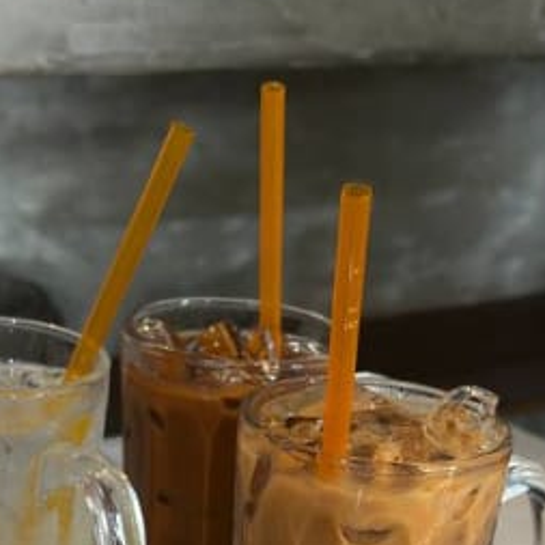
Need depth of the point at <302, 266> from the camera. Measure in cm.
approx. 149.6 cm
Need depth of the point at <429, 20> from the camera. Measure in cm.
approx. 111.1 cm
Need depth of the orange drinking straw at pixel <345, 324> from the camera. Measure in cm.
approx. 59.0 cm
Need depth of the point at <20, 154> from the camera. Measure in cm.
approx. 131.6 cm
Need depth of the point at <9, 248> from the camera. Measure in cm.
approx. 134.3 cm
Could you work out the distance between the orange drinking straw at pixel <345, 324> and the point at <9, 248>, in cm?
approx. 77.9 cm
